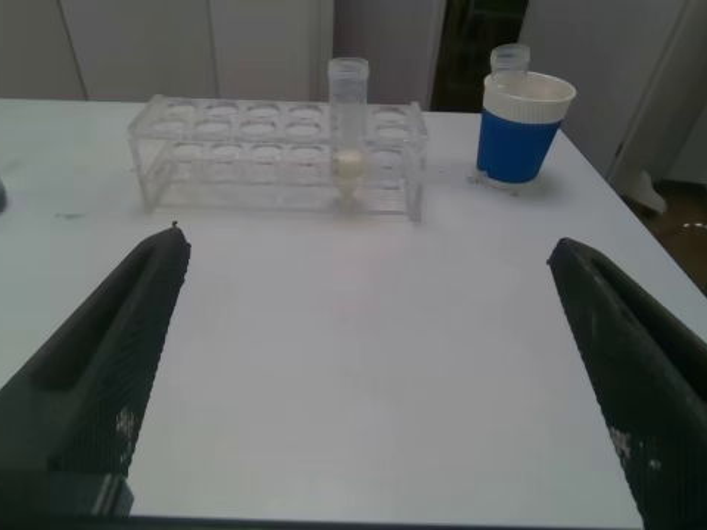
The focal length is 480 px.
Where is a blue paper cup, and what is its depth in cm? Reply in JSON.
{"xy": [520, 119], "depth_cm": 40.5}
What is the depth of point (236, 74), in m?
1.265
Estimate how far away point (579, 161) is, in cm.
50.1
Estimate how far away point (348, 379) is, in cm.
28.4
